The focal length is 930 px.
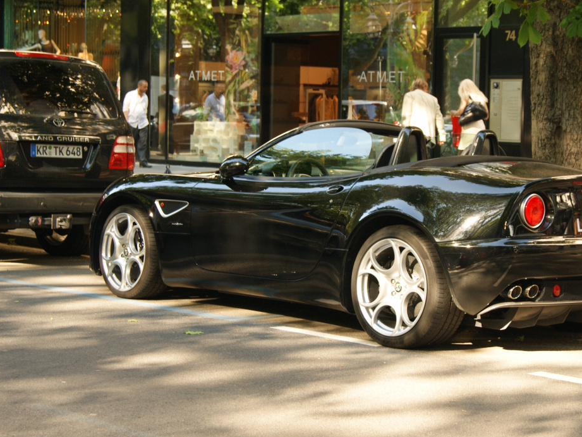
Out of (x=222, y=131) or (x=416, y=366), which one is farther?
(x=222, y=131)

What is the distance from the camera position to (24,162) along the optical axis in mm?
8830

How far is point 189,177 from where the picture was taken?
7.07m

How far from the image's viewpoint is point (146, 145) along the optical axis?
20.3m

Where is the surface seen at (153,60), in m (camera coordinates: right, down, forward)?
(-3.18, -3.67, 21.76)

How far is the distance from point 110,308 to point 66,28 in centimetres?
1885

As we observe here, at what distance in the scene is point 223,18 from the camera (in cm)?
2038

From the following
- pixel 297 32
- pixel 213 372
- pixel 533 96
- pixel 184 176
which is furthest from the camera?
pixel 297 32

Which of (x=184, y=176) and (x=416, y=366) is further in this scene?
(x=184, y=176)

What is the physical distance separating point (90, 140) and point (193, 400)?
521 centimetres

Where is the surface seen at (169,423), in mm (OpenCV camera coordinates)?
(-541, 909, 4161)

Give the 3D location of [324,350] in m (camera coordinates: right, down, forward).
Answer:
(0.20, 0.80, 5.61)

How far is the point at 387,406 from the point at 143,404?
1157 millimetres

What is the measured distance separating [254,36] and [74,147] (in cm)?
1130

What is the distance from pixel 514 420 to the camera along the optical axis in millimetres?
4232

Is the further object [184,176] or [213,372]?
[184,176]

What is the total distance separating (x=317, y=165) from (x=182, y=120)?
49.7ft

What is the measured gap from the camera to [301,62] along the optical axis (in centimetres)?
1964

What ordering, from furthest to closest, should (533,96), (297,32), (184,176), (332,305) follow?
(297,32), (533,96), (184,176), (332,305)

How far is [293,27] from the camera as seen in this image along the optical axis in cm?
1909

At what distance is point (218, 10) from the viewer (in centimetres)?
2047

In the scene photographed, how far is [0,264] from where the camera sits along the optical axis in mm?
9308

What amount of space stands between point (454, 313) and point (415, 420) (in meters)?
1.32
